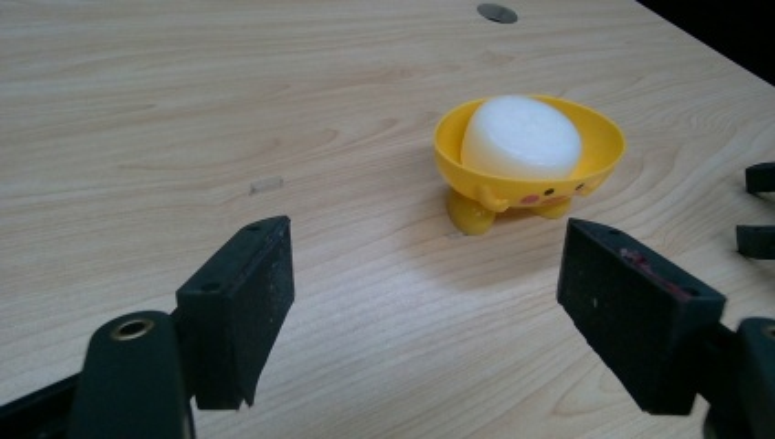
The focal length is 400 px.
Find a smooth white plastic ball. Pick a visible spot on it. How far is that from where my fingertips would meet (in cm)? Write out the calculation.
Where the fingertips would meet: pixel (421, 246), depth ≈ 11.4 cm
Smooth white plastic ball: pixel (523, 139), depth ≈ 21.4 cm
Forward = object depth − fingertip depth = 21.4 − 11.4 = 10.0 cm
Right of the fingertips ≈ 6.4 cm
Down from the fingertips ≈ -5.1 cm
Distance = √(forward² + right² + down²) = √(10.0² + 6.4² + (-5.1)²) = 12.9 cm
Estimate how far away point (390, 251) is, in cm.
23.5
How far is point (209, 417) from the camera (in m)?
0.17
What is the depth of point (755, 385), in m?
0.06
